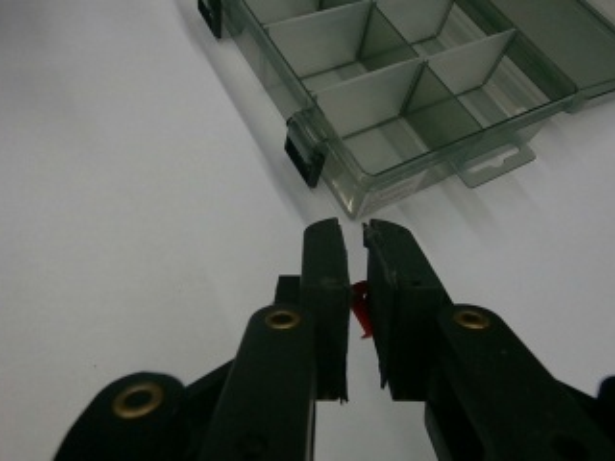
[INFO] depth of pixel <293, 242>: 196 mm
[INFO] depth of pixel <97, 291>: 178 mm
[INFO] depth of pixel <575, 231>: 213 mm
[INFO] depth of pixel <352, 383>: 169 mm
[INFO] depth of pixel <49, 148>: 208 mm
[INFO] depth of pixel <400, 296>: 73 mm
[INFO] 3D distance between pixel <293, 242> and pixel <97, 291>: 86 mm
